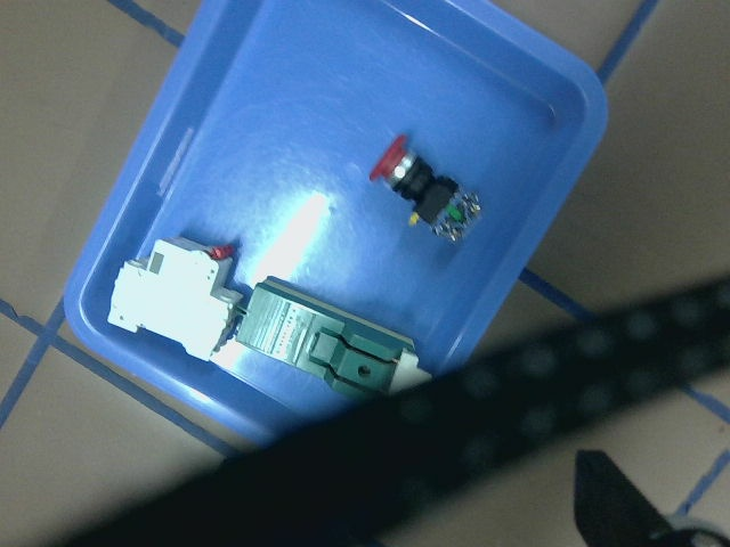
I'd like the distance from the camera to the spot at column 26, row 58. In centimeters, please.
37.3
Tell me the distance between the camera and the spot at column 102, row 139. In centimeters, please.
38.0
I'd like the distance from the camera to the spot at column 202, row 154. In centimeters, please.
38.0
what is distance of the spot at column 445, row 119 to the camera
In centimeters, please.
37.6
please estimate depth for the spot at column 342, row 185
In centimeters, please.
38.3
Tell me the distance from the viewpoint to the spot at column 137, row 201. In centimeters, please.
36.3
